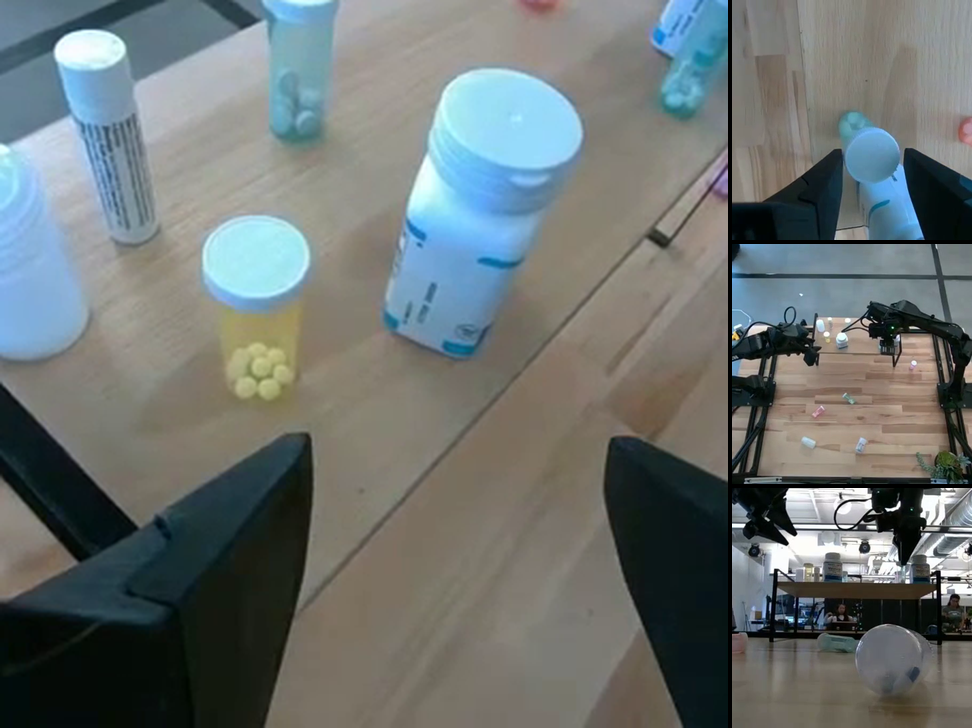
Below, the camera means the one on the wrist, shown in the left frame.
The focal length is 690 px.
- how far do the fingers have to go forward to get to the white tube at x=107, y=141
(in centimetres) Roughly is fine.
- 11 centimetres
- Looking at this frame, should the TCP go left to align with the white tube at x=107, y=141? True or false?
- true
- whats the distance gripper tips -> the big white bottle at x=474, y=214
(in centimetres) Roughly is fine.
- 9 centimetres
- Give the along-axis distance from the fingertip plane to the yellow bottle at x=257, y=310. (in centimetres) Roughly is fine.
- 7 centimetres
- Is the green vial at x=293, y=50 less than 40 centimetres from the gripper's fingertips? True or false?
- true
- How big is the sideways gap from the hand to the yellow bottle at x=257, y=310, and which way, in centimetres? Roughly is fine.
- 5 centimetres left
